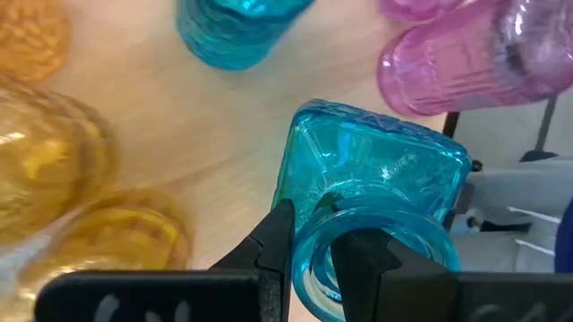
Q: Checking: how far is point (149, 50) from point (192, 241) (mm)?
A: 117
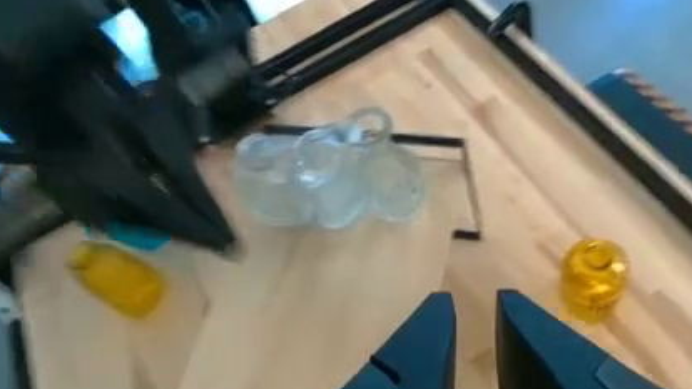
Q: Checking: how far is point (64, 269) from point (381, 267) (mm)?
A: 507
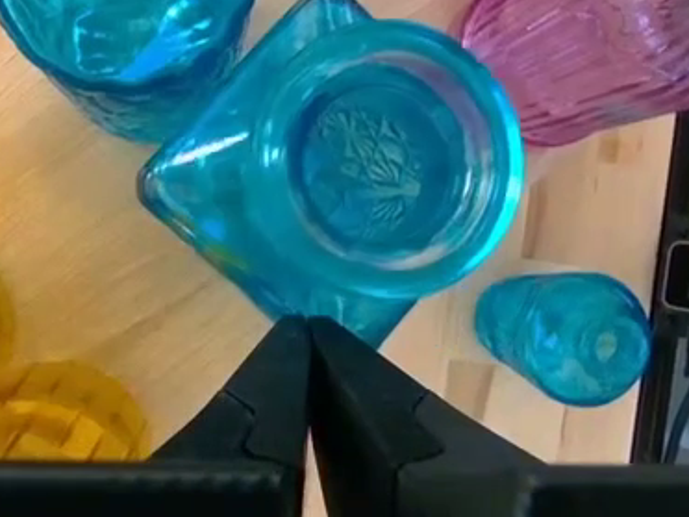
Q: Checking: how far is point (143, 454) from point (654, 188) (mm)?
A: 374
